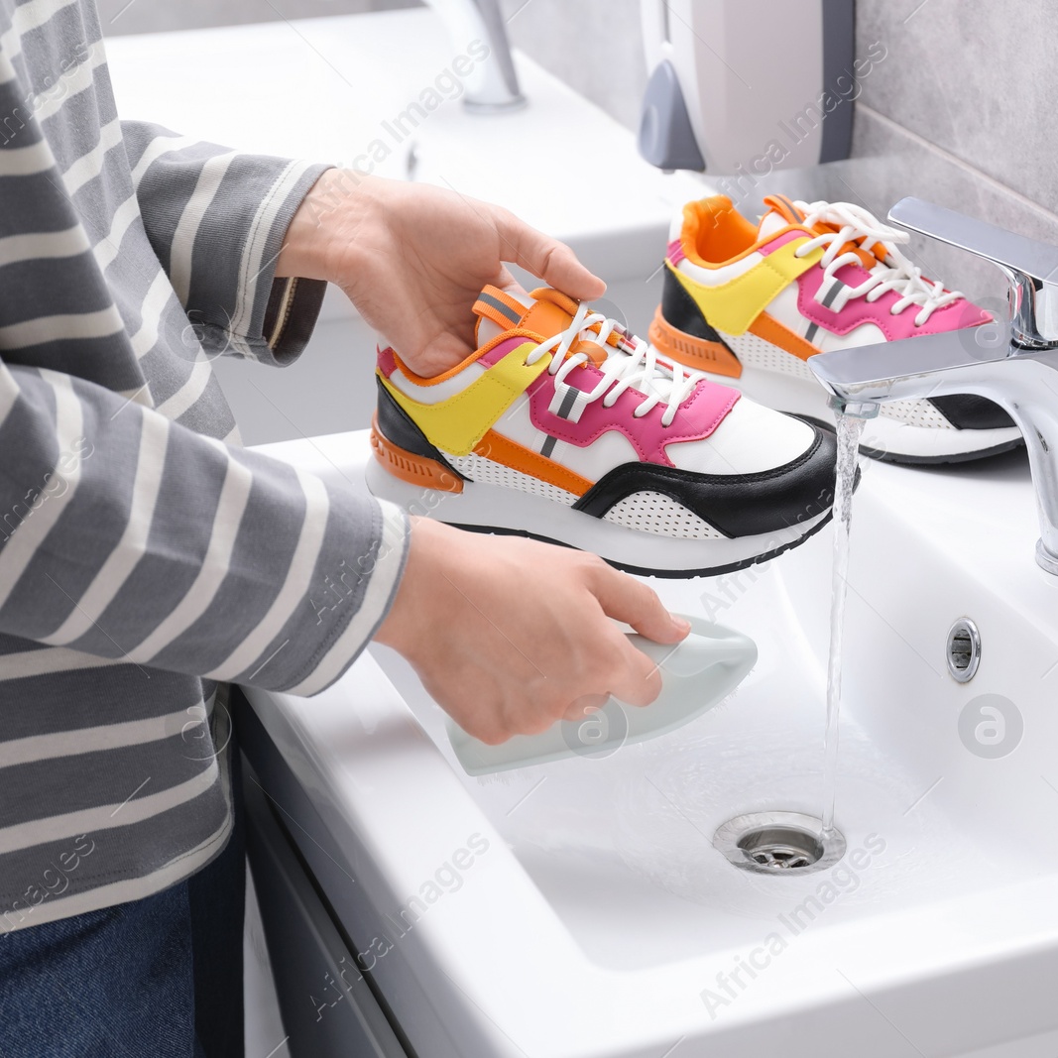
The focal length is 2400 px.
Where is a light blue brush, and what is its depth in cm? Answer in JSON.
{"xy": [627, 722], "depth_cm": 122.6}
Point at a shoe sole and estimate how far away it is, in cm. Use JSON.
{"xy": [586, 529], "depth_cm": 130.7}
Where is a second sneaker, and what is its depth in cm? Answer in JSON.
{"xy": [809, 312], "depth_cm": 135.1}
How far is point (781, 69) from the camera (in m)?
1.569
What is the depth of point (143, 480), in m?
0.993
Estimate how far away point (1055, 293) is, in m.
1.196
